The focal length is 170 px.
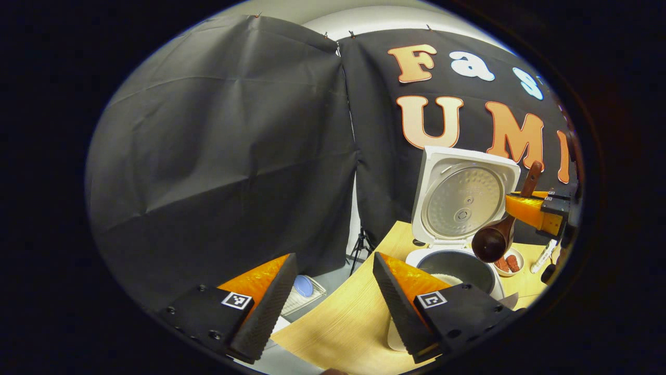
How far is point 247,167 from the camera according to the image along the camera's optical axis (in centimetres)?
48.9

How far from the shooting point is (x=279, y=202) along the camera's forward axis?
623mm

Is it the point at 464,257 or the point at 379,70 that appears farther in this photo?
the point at 379,70

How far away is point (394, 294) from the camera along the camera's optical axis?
0.083 metres

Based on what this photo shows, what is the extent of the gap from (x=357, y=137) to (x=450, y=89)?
0.655 metres

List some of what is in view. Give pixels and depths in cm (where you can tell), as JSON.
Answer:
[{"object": "pale wooden desk", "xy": [343, 323]}, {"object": "blue disc", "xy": [303, 286], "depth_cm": 102.8}, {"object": "black tripod", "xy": [362, 245], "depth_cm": 123.8}, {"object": "spoon", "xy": [494, 239]}]

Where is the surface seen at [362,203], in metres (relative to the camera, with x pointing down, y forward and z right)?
(0.113, 1.105, 0.201)

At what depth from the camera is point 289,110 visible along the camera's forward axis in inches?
22.73

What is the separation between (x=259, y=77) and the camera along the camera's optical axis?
0.448 metres

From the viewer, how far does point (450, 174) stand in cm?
25.5

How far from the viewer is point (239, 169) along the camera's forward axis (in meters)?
0.467

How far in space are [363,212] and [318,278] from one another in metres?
0.798

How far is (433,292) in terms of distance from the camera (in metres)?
0.064

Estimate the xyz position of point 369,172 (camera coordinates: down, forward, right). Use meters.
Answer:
(-0.121, 1.020, 0.225)

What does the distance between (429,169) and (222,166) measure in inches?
21.02

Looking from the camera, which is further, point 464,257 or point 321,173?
point 321,173

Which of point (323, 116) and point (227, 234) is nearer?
point (227, 234)

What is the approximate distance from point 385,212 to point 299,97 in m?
0.914
